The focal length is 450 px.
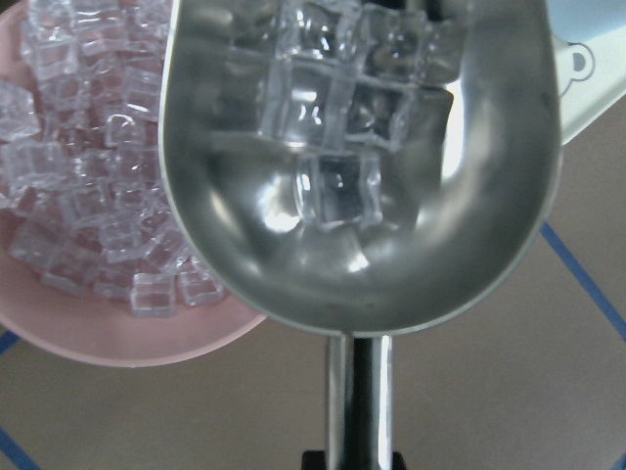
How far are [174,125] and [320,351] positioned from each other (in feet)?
0.829

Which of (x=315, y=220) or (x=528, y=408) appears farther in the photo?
(x=528, y=408)

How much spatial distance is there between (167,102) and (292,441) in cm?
28.8

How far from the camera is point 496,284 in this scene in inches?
4.28

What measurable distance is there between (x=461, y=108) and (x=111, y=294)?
227 mm

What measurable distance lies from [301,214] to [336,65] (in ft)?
0.146

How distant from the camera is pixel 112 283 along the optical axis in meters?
0.270

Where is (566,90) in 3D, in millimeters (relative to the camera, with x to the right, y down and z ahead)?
(202, -114, 361)

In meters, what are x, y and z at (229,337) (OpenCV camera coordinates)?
(-0.043, 0.053, 0.230)

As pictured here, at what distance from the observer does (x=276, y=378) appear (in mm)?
332

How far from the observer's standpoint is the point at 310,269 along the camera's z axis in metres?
0.115

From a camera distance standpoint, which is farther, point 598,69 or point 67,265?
point 598,69

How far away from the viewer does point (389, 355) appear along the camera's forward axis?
110 millimetres

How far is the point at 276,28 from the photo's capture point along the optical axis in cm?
12.8

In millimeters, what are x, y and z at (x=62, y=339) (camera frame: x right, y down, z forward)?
(-127, 53, 227)

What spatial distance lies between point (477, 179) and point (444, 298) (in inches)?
1.37

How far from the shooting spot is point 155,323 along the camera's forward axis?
261mm

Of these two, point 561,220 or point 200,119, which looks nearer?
point 200,119

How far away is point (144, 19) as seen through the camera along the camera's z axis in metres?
0.243

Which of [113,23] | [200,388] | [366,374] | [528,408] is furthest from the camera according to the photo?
[528,408]

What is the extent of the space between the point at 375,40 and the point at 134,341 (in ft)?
0.642

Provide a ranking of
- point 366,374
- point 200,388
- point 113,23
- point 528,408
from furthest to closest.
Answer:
point 528,408
point 200,388
point 113,23
point 366,374

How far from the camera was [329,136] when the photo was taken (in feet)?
0.412
